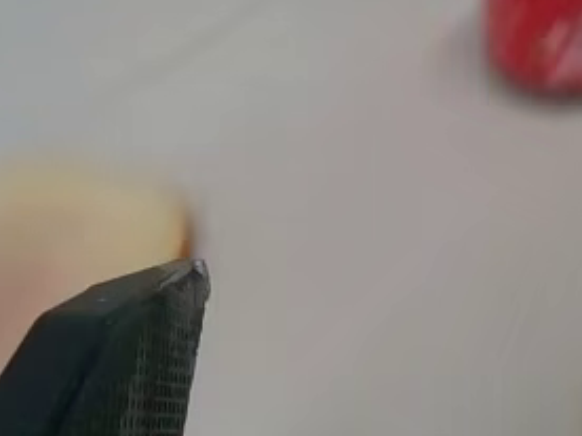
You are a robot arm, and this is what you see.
Can you see whether the spot at pixel column 140, row 361 or the spot at pixel column 427, row 55 is farther from the camera?
The spot at pixel column 427, row 55.
How far away does the spot at pixel column 66, row 426 sit from the point where this was shot? Roughly is fine.
Approximately 7 cm.
What is the Euclidean distance between the spot at pixel column 15, row 266 and the spot at pixel column 140, row 361? Roughly is fine.
Approximately 19 cm.
Next: the spot at pixel column 180, row 316 or the spot at pixel column 467, row 47, which is closer to the camera?
The spot at pixel column 180, row 316.
What's the depth to the spot at pixel column 488, row 62? Roughly is fine.
Approximately 30 cm.
